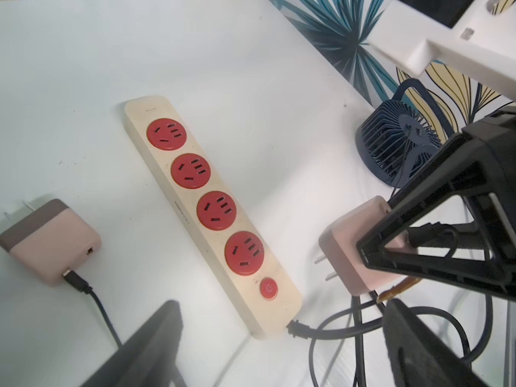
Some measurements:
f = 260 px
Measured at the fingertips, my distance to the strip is 0.158 metres.
